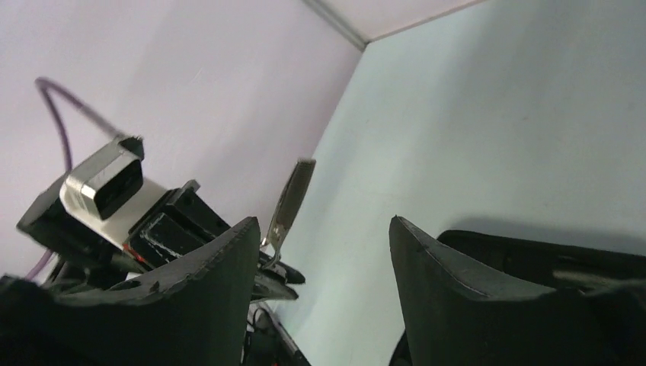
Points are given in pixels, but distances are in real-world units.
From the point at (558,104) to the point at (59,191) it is 0.528 m.
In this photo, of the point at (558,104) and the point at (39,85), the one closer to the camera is the point at (558,104).
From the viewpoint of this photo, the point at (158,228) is 0.241 m away.
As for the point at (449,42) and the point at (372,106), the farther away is the point at (372,106).
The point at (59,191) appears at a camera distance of 0.264 m.
